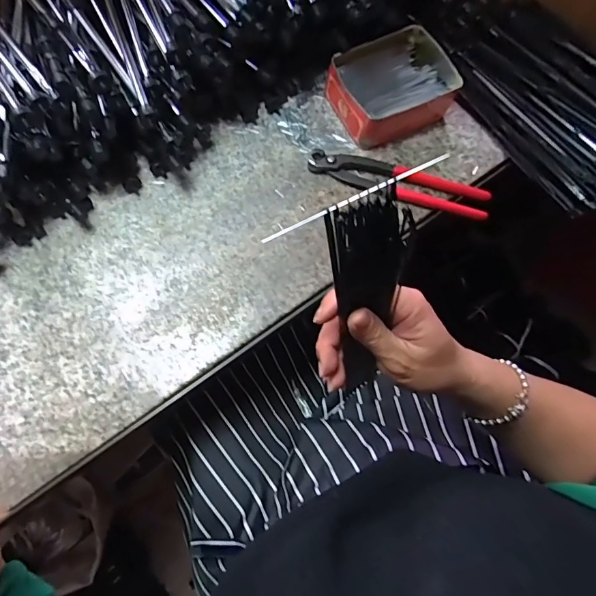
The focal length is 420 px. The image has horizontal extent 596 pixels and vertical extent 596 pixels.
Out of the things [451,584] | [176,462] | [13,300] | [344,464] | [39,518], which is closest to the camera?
[451,584]

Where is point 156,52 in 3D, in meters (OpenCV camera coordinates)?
(-0.148, -0.250, 0.410)

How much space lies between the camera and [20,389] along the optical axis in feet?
1.217

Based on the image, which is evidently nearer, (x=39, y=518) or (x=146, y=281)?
(x=146, y=281)

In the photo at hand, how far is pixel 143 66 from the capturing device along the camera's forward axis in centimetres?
41.1

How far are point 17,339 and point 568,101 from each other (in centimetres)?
64.1

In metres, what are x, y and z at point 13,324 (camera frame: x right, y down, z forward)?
(-0.289, 0.027, 0.389)

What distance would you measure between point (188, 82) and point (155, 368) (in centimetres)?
28.1

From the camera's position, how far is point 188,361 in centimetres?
39.5

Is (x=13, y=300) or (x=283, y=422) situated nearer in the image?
(x=13, y=300)

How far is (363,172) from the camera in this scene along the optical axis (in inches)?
18.91

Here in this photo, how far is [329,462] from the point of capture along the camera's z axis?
1.585 ft

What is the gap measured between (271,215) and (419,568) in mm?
336

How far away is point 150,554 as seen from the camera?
1008mm

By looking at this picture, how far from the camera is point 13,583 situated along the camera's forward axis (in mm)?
201

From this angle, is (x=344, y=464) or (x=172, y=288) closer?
(x=172, y=288)

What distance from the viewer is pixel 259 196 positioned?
0.462 m

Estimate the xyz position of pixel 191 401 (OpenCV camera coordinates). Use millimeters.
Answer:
(-140, 131, 515)

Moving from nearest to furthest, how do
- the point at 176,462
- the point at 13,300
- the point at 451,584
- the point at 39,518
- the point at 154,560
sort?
1. the point at 451,584
2. the point at 13,300
3. the point at 176,462
4. the point at 39,518
5. the point at 154,560

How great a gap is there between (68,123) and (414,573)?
0.454 m

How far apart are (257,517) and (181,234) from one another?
0.327m

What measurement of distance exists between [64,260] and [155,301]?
4.32 inches

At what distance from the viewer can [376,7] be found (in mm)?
439
